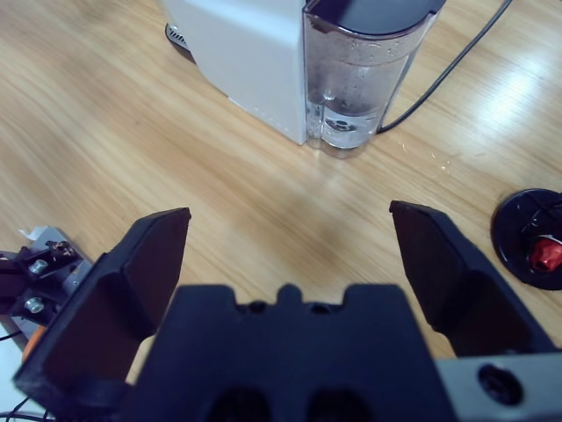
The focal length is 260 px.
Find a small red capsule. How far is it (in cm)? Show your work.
Pixel: (544, 253)
Edges: (544, 238), (544, 271)
Size in pixels = 271 - 238 = 33 px
Physical size ≈ 3.1 cm
Distance from the camera = focal length × physical size / size in pixels = 260 × 3.1 / 33 = 24.4 cm
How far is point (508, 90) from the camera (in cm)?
32.3
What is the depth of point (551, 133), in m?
0.306
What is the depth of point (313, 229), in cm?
30.4
